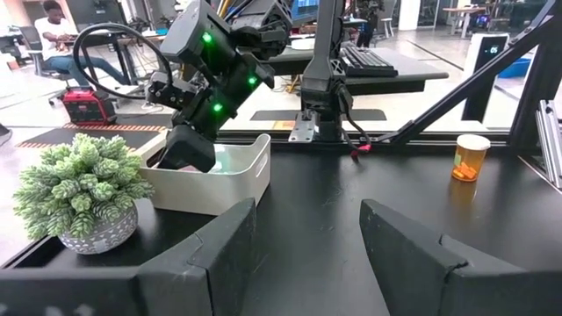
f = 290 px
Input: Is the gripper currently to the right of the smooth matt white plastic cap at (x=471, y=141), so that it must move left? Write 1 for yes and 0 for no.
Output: 0
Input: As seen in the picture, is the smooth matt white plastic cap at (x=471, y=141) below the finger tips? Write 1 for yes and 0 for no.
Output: 0
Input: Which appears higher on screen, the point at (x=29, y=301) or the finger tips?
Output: the finger tips
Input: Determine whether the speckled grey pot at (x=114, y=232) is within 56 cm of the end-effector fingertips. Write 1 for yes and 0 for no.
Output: 1
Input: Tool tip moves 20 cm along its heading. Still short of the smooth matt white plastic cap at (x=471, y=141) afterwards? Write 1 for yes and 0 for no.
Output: 1
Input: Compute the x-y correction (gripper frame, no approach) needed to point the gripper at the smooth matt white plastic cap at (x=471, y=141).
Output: 28.5 cm right / 6.9 cm down
